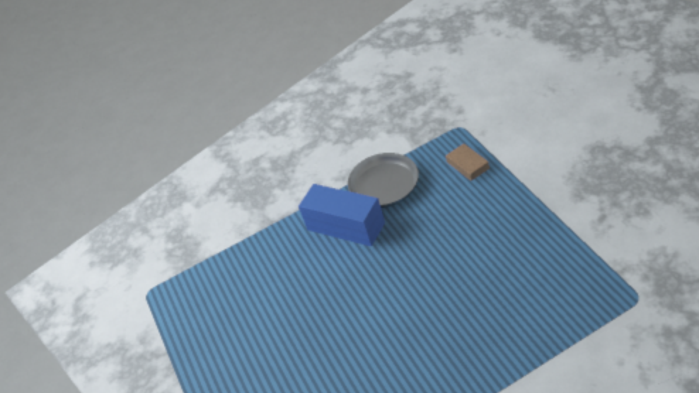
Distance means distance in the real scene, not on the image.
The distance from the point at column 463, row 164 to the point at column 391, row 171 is 10.2 cm.
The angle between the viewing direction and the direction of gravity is 45 degrees.
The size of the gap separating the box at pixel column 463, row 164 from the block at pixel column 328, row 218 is 12.7 cm.
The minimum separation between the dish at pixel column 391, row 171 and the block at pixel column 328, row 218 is 1.1 cm.
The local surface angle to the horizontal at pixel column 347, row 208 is 0 degrees.
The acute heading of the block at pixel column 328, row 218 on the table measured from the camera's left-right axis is 27 degrees.
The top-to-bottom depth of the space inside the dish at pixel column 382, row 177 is 1.3 cm.
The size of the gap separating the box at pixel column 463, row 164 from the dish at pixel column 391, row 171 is 4.4 cm.
